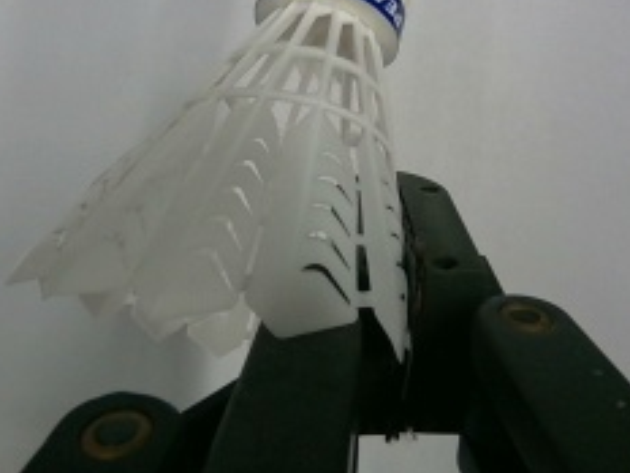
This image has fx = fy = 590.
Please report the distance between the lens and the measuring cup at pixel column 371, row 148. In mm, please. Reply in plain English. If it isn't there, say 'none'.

none

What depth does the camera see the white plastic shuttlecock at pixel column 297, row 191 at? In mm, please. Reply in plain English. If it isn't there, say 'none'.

Somewhere near 81mm.

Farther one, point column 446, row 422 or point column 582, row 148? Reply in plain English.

Point column 582, row 148 is further away.

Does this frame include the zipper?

no

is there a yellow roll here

no

